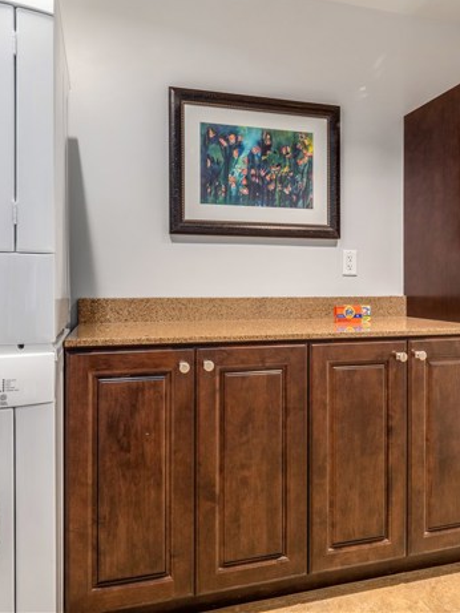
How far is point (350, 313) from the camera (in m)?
2.084
